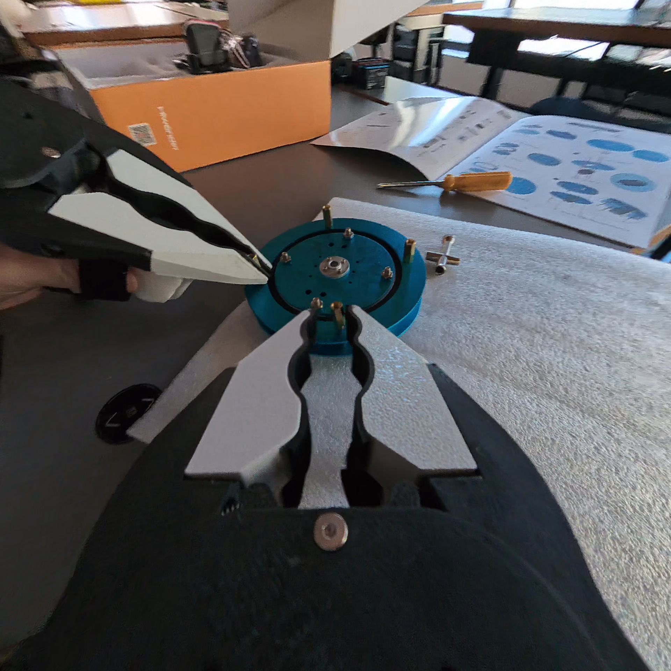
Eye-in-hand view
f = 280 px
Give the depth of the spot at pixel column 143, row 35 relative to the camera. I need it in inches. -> 38.3
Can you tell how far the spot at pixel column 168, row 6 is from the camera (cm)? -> 150.5
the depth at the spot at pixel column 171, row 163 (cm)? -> 34.4
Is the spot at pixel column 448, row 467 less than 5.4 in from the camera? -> Yes
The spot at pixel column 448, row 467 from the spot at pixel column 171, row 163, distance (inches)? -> 17.0
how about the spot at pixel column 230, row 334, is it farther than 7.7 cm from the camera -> Yes
